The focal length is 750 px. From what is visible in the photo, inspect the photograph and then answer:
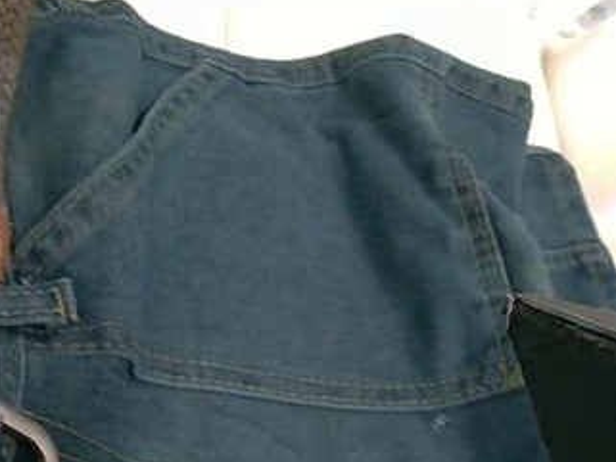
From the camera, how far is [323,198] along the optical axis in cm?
34.0

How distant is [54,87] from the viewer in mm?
263

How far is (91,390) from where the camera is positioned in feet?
0.706

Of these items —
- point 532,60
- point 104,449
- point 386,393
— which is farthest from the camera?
point 532,60

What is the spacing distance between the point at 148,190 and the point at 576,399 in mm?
204

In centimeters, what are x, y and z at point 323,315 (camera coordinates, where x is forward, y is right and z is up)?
(30.3, 0.5, -3.4)

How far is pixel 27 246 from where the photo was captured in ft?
0.722

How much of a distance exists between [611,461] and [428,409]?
231 mm

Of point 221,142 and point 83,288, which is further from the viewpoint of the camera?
point 221,142

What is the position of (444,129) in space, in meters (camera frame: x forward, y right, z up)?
(0.393, 0.066, 0.050)

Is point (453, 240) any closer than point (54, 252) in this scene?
No

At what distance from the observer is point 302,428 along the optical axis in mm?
265

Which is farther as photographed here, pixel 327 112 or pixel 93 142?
pixel 327 112

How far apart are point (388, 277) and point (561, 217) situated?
203mm

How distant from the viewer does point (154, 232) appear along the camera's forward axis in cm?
26.4

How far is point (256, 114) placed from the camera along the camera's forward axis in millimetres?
341

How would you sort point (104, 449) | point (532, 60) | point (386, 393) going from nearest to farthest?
point (104, 449)
point (386, 393)
point (532, 60)

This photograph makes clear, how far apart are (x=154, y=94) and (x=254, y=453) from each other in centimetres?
14.7

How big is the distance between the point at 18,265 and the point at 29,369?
32 mm

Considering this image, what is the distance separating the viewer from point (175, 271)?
26.4cm

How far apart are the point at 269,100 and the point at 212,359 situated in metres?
0.142

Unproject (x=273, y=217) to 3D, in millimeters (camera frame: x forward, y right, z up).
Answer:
(315, -15, 5)

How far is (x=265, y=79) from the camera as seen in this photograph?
0.356 metres
